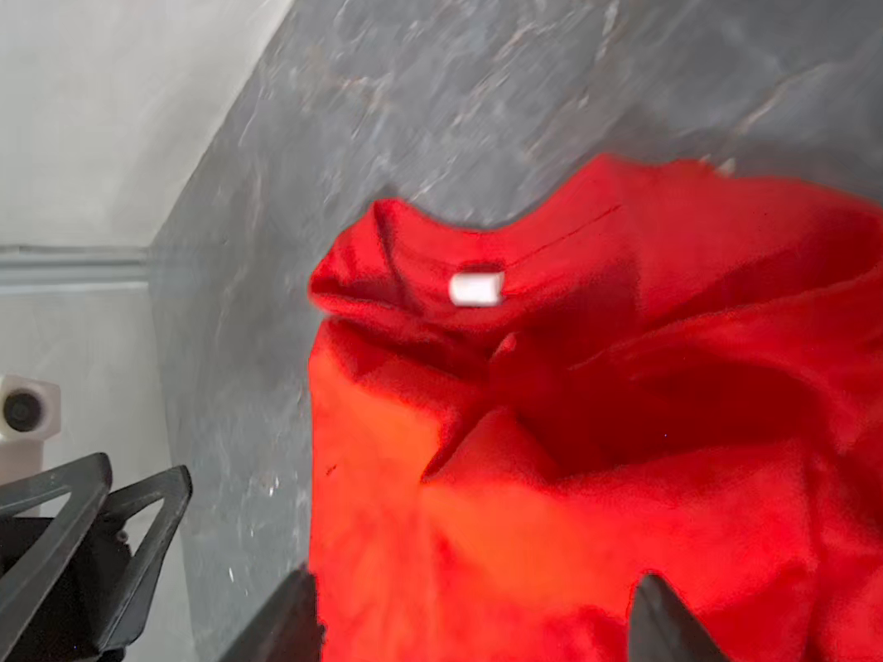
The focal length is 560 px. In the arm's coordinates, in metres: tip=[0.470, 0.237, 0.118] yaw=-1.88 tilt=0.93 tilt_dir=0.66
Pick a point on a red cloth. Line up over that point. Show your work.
Red cloth: at (655, 417)
Where the gripper would land: (651, 502)
Offset right in the image ≈ -0.014 m
Offset up in the image ≈ 0.012 m
Image right, in the arm's axes = (cos(yaw), sin(yaw)) = (cos(-1.88), sin(-1.88)) = (-0.304, -0.953)
Image up, in the arm's axes = (-sin(yaw), cos(yaw)) = (0.953, -0.304)
Move = offset right × image right + offset up × image up = -0.014 × (-0.304, -0.953) + 0.012 × (0.953, -0.304) = (0.016, 0.010) m
Target = tip + move = (0.470, 0.237) + (0.016, 0.010) = (0.486, 0.247) m
Distance to move = √(0.016² + 0.010²) = 0.019 m
Already lined up (within 0.02 m)? 0.019 < 0.02, so yes
